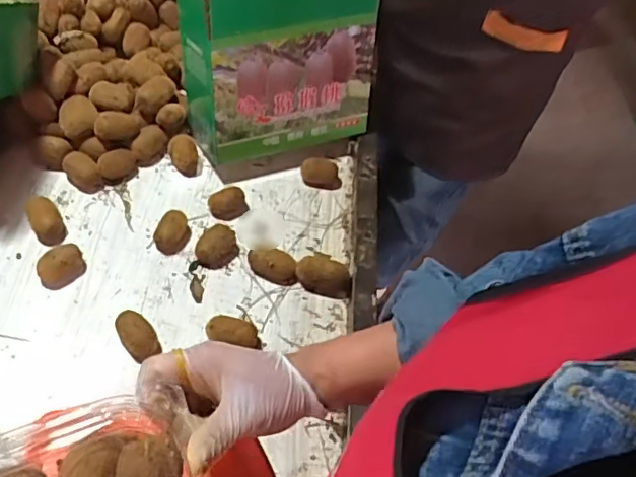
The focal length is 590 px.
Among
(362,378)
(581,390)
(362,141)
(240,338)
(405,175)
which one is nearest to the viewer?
(581,390)

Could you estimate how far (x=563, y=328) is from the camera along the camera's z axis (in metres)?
0.302

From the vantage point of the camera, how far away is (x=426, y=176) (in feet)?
4.259

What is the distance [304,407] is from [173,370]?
0.312 feet

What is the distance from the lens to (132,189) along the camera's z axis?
32.24 inches

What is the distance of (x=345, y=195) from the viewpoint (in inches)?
33.95

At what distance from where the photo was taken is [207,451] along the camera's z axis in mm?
364

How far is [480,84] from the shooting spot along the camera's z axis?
3.823 feet

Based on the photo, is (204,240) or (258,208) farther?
(258,208)

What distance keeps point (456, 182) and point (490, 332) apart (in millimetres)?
1019

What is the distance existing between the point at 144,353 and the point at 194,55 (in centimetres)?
41.0

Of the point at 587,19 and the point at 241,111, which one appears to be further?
the point at 587,19

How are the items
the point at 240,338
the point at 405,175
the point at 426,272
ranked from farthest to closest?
the point at 405,175 > the point at 240,338 > the point at 426,272

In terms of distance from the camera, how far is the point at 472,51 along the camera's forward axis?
111.2 centimetres

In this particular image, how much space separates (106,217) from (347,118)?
0.376 meters

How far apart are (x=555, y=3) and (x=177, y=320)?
742mm

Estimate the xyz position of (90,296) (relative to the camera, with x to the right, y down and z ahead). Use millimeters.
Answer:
(-281, 72, 695)

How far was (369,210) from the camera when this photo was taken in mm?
802

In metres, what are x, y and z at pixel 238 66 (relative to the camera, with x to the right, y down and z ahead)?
(-0.107, -0.225, 0.775)

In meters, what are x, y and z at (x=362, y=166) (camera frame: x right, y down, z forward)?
(0.058, -0.101, 0.871)

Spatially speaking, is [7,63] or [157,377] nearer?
[157,377]

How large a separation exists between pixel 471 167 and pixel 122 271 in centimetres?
82.1

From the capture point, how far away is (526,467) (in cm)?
23.7
